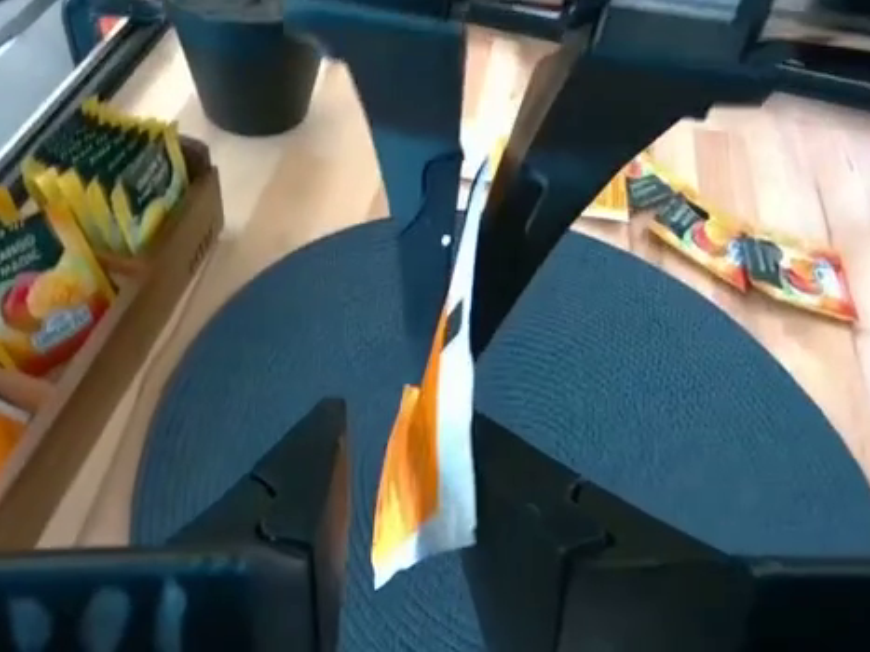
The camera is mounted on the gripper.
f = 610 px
the orange-backed sachet at [796, 269] distance (gripper tips):
418 millimeters
range to the orange-and-white paper tea sachet at [423, 528] from gripper tips:
22 millimeters
